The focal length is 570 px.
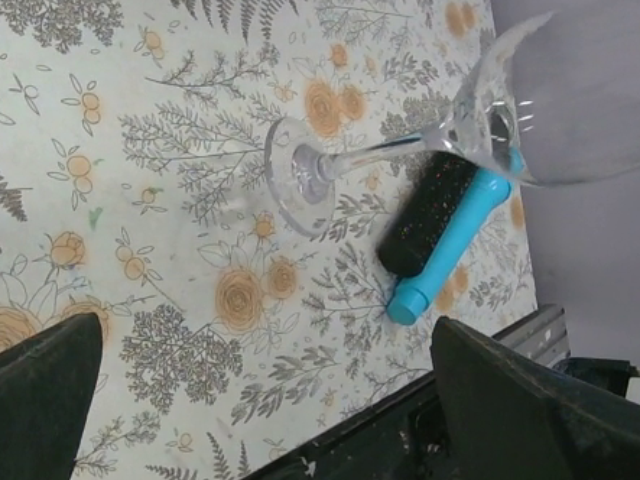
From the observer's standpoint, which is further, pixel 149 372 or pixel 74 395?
pixel 149 372

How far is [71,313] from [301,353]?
17.1cm

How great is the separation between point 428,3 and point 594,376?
1.286 ft

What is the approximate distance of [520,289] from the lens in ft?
2.301

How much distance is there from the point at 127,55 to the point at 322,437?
11.18 inches

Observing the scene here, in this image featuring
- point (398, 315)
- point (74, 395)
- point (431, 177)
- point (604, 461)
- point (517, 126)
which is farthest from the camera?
point (431, 177)

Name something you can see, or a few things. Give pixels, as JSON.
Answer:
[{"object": "wine glass", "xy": [572, 91]}]

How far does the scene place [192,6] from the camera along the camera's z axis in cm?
35.6

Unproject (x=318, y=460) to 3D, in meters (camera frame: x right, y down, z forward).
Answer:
(-0.001, 0.157, 0.399)

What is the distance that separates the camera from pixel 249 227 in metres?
0.370

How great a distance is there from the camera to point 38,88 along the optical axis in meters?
0.272

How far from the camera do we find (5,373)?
95mm

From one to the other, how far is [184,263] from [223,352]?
0.060 m

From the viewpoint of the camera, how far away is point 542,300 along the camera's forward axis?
792mm

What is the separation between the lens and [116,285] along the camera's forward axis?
29.2 centimetres

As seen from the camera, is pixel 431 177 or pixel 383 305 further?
pixel 431 177

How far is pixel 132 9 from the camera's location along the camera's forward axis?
320 millimetres

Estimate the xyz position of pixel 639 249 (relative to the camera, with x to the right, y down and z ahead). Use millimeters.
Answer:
(383, 12, 712)
